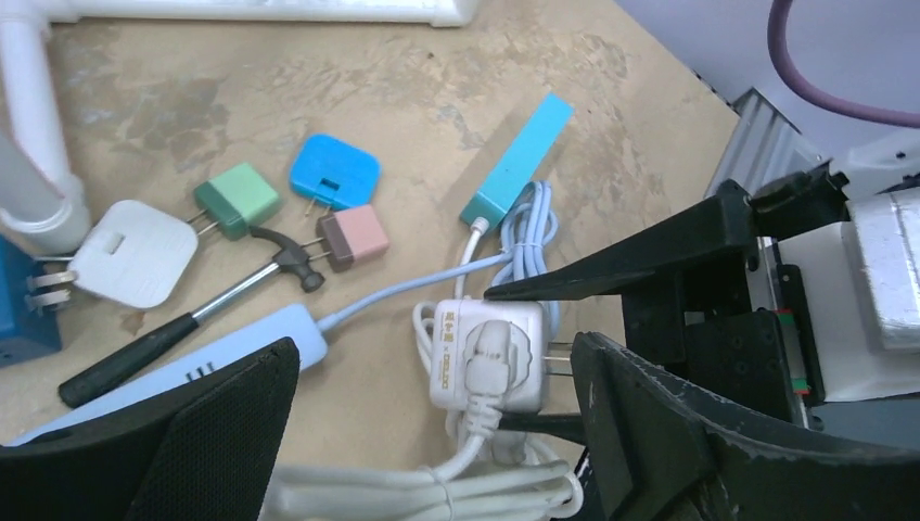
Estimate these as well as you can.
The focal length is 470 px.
When pixel columns are numbered from the right, which object has the smaller column index, the blue cube socket at [333, 170] or the light blue power strip at [496, 195]? -> The light blue power strip
Measuring each object's horizontal distance from the right edge of the image, which is closer, the light blue power strip at [496, 195] or the pink plug at [349, 228]? -> The light blue power strip
A time-of-flight sensor at the camera times light round trips. Which gives the shorter round trip: the white plug at [464, 333] or the blue cube socket at [333, 170]? -> The white plug
Would nudging the blue cube socket at [333, 170] a little to the right in the camera's view make the gap between the blue cube socket at [333, 170] and the gripper larger or smaller? -> Smaller
